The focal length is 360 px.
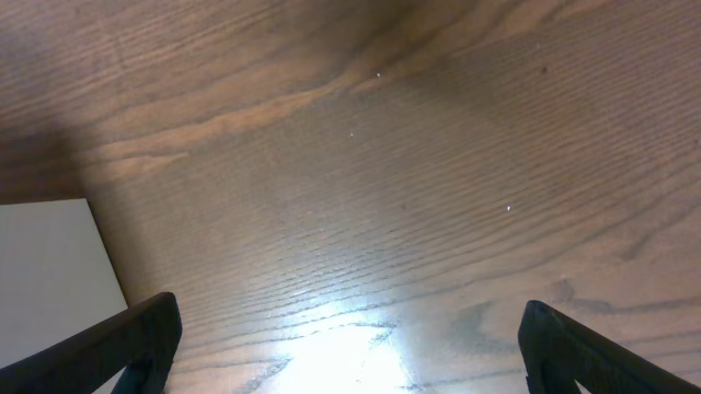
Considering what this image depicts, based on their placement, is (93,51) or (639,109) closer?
(639,109)

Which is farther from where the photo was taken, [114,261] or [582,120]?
[114,261]

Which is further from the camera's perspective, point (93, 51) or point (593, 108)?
point (93, 51)

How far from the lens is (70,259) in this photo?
0.259 meters

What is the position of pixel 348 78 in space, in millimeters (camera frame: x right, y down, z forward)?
(1, -89, 268)

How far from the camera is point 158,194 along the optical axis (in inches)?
11.40

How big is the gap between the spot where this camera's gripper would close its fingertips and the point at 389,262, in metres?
0.181

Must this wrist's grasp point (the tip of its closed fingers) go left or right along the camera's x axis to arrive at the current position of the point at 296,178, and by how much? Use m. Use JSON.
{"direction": "left", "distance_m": 0.039}

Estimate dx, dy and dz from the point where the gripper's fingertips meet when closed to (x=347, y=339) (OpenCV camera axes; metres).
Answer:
(0.001, 0.079, 0.184)

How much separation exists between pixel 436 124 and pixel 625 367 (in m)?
0.219

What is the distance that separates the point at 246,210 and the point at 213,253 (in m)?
0.046

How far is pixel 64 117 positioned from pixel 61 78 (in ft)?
0.107

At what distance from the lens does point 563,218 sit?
0.257 metres

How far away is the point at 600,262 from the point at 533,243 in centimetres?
4.9

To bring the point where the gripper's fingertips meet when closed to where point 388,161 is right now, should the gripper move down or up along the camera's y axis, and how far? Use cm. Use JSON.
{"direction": "up", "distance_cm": 6.0}

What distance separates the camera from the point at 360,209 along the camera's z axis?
0.273 metres

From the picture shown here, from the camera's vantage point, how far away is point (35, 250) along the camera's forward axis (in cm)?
23.7

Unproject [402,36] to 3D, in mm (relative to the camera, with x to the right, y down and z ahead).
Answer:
(41, -118, 263)

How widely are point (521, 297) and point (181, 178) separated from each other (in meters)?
0.280

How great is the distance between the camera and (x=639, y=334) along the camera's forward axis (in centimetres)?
25.5

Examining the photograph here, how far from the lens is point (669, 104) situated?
24.5 cm

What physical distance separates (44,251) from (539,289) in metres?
0.352

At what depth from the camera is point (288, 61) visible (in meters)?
0.273

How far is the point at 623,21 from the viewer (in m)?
0.246

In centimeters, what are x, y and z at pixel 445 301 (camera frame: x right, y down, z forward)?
(7.4, 8.1, 26.9)
